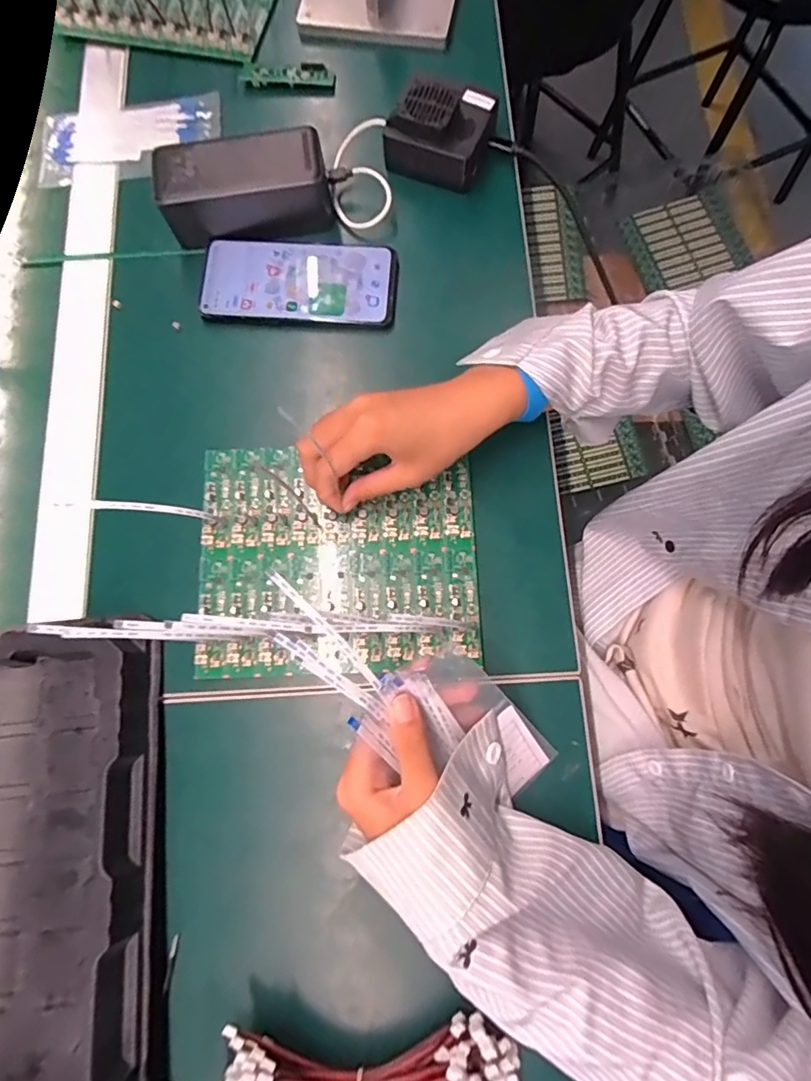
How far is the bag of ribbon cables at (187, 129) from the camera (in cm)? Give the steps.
Opposite edges: (40, 155), (221, 130)
Physical size across the view ≈ 16.3 cm
Size in the image = √((221 - 40)² + (155 - 130)²) = 183 px
Focal length ≈ 520 px
Distance = focal length × physical size / size in the image = 520 × 16.3 / 183 = 46.3 cm
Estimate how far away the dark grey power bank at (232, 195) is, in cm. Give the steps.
Opposite edges: (154, 200), (326, 175)
Physical size across the view ≈ 14.1 cm
Size in the image = √((326 - 154)² + (200 - 175)²) = 174 px
Distance = focal length × physical size / size in the image = 520 × 14.1 / 174 = 42.1 cm
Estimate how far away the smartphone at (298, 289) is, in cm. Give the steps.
Opposite edges: (202, 280), (396, 288)
Physical size across the view ≈ 15.8 cm
Size in the image = √((396 - 202)² + (288 - 280)²) = 194 px
Distance = focal length × physical size / size in the image = 520 × 15.8 / 194 = 42.4 cm
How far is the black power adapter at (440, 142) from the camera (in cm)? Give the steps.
Opposite edges: (385, 120), (487, 149)
Physical size across the view ≈ 8.7 cm
Size in the image = √((487 - 385)² + (149 - 120)²) = 106 px
Distance = focal length × physical size / size in the image = 520 × 8.7 / 106 = 42.7 cm
